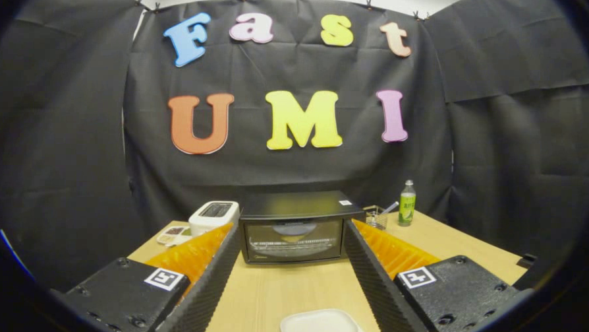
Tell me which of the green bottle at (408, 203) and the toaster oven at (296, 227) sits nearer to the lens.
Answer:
toaster oven
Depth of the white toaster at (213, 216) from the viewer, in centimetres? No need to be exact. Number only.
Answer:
57
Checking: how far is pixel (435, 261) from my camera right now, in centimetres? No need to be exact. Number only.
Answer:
8
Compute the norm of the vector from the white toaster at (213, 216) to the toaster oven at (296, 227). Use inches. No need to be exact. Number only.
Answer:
9
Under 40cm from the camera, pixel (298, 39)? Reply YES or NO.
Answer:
NO.
